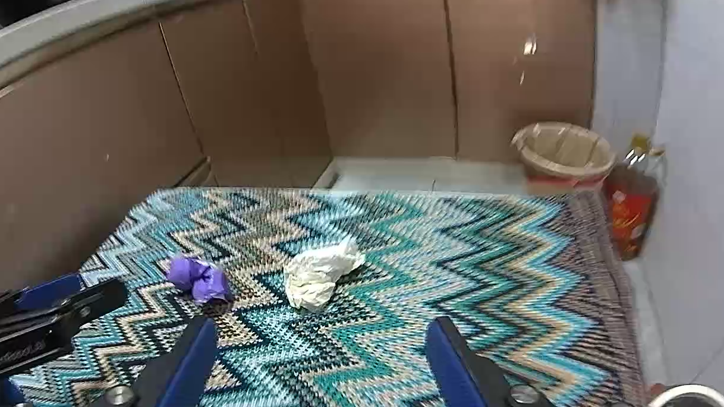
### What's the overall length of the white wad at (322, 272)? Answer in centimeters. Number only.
7.2

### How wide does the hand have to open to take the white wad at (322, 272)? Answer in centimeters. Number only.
4.1

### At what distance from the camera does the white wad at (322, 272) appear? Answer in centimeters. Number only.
29.7

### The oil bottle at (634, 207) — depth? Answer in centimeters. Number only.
67.2

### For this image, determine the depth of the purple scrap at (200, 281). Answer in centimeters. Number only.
31.5

